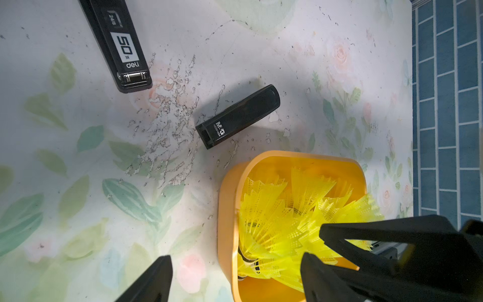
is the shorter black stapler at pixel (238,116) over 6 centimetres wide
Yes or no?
No.
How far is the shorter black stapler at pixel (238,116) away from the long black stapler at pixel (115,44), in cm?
11.9
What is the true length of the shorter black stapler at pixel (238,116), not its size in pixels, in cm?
10.7
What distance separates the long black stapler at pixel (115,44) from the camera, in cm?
13.5
